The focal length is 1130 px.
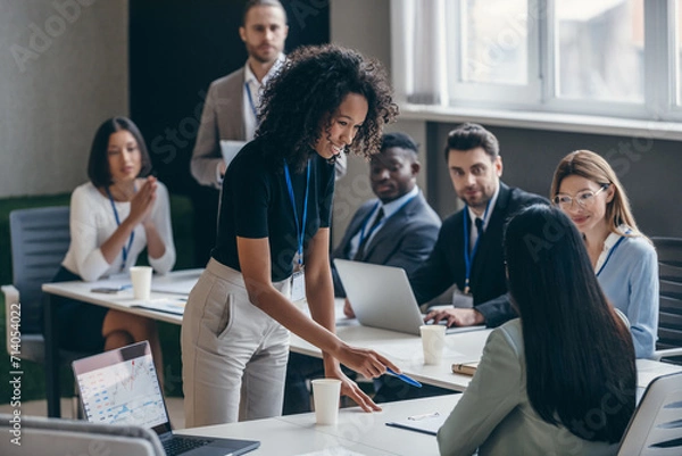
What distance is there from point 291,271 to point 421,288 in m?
1.37

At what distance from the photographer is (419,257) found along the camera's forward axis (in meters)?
4.41

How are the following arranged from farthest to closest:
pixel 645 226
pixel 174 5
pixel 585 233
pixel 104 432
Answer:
pixel 174 5, pixel 645 226, pixel 585 233, pixel 104 432

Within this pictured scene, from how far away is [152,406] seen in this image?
2.57 meters

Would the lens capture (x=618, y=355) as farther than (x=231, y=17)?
No

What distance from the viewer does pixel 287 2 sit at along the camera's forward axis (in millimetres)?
5695

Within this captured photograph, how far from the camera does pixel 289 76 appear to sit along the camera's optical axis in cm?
289

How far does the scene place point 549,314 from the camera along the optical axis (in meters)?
2.24

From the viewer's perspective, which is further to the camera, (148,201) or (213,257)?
(148,201)

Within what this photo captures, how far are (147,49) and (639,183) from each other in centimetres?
336

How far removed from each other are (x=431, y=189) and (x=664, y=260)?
5.93 feet

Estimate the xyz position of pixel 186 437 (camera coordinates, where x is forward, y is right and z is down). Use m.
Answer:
(2.59, -0.35, 0.48)

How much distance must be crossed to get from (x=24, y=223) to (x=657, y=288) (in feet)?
9.39

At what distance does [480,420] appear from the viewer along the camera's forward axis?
2.30 metres

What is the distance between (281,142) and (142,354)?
0.65 m

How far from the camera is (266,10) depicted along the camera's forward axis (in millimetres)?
4980

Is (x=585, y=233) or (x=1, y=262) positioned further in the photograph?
(x=1, y=262)

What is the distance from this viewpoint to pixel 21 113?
653 cm

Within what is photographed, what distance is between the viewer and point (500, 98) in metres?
5.28

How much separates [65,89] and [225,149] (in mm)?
2295

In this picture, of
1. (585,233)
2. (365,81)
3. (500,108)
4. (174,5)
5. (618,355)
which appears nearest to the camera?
(618,355)

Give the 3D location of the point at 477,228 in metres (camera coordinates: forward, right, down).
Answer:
(4.06, 0.49, 0.00)

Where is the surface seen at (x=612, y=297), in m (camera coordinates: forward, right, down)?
(3.41, 0.82, 0.21)
